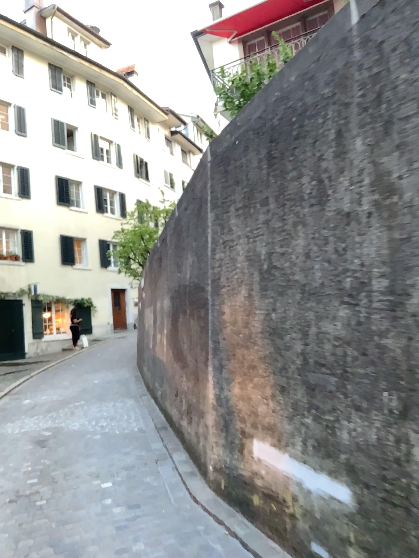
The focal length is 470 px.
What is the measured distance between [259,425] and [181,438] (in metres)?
2.07

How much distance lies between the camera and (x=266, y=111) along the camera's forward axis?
3.11 metres

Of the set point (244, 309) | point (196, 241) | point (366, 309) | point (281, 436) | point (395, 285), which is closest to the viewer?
point (395, 285)

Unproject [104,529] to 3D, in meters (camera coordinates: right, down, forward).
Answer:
(-0.69, 1.70, 3.11)

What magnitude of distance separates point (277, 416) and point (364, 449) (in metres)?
0.73

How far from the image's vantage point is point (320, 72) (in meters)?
2.62

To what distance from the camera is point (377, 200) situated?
2.14m

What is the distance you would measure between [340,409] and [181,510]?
166 cm

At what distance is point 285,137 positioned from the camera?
289cm

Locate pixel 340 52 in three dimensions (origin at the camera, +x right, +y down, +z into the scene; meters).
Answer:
(0.70, -1.16, 2.47)

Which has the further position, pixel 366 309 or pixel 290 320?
pixel 290 320

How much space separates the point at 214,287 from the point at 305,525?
182 centimetres

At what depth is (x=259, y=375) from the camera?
301 centimetres

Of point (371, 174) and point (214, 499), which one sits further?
point (214, 499)

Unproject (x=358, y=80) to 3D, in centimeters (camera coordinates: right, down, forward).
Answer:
(74, -95, 232)

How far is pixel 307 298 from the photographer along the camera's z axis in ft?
8.54

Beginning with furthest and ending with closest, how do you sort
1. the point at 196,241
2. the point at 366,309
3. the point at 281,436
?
the point at 196,241
the point at 281,436
the point at 366,309

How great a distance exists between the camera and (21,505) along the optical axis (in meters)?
3.61

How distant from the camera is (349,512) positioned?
85.5 inches

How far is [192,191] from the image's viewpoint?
4.93 m

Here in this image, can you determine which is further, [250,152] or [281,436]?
[250,152]

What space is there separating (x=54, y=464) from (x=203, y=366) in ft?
6.24

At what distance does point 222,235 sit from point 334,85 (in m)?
1.49
